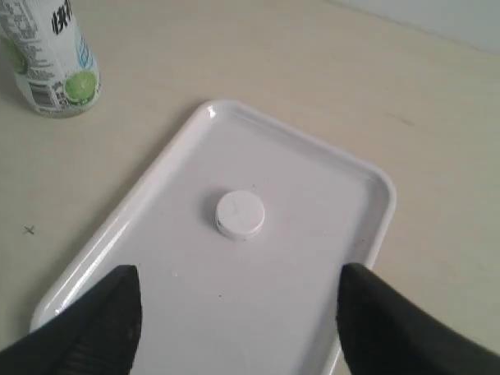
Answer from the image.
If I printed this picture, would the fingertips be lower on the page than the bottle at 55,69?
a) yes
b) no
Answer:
a
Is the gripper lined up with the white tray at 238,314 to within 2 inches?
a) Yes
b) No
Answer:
b
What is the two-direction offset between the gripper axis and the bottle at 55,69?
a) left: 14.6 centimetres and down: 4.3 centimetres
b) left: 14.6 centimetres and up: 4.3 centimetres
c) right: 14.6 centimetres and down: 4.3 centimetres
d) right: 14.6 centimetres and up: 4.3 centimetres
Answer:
b
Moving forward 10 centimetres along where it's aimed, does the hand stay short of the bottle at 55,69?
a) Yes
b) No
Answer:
a
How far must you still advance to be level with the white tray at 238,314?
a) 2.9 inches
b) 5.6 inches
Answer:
b
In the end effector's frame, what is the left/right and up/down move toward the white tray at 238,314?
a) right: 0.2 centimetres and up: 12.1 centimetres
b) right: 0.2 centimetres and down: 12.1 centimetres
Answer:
b
